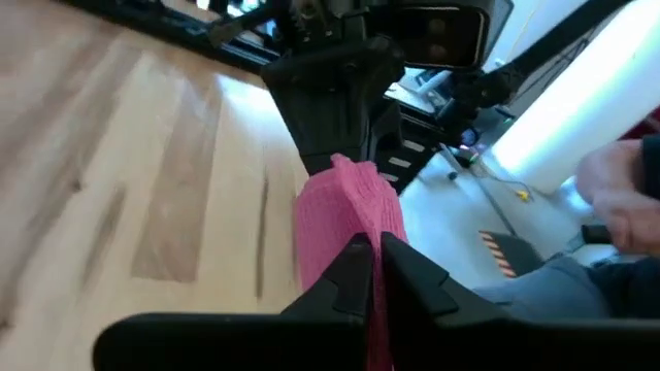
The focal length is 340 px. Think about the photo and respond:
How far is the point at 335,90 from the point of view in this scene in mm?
157

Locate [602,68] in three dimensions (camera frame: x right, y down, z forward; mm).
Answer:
(2098, -938, 2564)

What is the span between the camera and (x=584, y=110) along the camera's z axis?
2.685 meters

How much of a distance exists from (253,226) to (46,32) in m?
0.315

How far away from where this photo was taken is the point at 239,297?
0.820 feet

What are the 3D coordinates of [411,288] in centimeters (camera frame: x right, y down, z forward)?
(1.6, 2.0, 6.6)

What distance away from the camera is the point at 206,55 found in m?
0.474

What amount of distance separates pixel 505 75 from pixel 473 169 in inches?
95.30

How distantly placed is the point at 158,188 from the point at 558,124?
3332 millimetres

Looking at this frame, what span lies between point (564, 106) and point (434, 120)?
2.786 meters

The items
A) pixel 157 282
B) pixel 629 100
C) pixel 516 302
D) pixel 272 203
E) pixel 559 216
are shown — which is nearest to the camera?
pixel 157 282

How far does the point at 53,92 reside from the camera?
0.303 m

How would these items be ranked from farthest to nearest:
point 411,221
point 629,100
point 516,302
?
point 629,100 > point 411,221 > point 516,302

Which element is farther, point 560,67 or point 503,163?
point 503,163

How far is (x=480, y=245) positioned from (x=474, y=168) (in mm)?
1054

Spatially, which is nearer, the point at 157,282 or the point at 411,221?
the point at 157,282

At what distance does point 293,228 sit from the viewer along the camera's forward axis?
324 mm

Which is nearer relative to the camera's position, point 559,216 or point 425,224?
point 425,224

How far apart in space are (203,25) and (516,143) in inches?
128.98

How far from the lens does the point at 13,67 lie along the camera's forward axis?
302 mm

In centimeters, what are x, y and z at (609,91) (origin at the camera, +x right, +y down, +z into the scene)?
(214.5, -75.8, 255.2)

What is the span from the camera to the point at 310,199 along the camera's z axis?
12.4 centimetres

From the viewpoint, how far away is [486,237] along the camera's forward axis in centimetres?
208.3
